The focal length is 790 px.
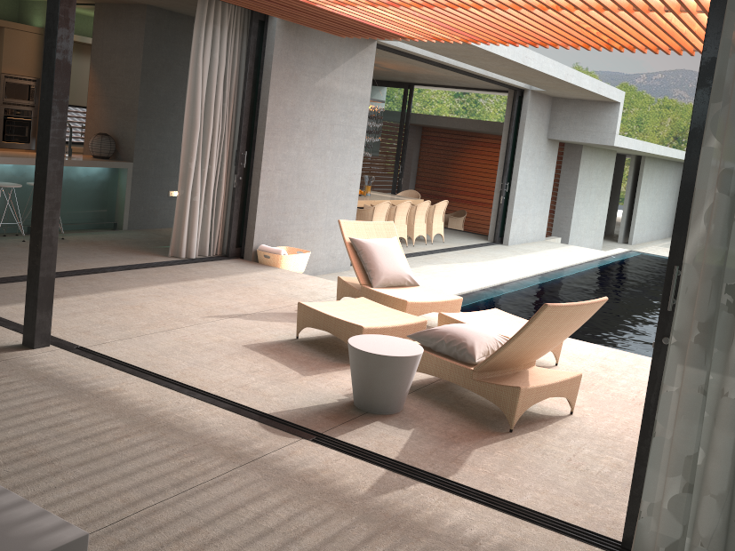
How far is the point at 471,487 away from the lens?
392cm

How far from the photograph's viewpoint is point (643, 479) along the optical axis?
3.42 metres

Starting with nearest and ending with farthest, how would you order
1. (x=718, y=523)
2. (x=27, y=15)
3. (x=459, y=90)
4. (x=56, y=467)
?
1. (x=718, y=523)
2. (x=56, y=467)
3. (x=27, y=15)
4. (x=459, y=90)

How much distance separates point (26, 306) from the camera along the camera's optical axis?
5.24 metres

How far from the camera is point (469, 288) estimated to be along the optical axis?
11046 millimetres

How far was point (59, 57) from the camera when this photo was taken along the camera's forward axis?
16.1 ft

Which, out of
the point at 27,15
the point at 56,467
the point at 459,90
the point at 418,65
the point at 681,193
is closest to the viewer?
the point at 681,193

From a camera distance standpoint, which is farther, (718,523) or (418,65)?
(418,65)

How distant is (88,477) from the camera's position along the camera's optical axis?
3586 mm

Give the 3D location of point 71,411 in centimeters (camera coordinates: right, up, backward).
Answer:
(-158, -72, -429)

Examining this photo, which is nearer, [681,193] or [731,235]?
[731,235]

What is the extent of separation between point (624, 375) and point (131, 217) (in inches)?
270

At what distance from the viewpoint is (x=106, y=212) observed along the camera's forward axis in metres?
10.4

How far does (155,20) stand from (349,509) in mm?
8349

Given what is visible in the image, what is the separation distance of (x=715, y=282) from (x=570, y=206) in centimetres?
1758

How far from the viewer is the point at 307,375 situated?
5420 mm

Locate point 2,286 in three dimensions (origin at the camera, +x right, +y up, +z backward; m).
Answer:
(-3.13, -0.09, -6.84)

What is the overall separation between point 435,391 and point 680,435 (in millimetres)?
2565

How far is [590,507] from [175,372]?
2698mm

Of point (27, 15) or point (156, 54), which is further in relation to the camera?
point (27, 15)

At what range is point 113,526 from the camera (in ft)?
10.5

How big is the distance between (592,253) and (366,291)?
10.8 meters

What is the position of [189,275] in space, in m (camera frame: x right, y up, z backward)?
(-1.84, 0.01, -8.23)
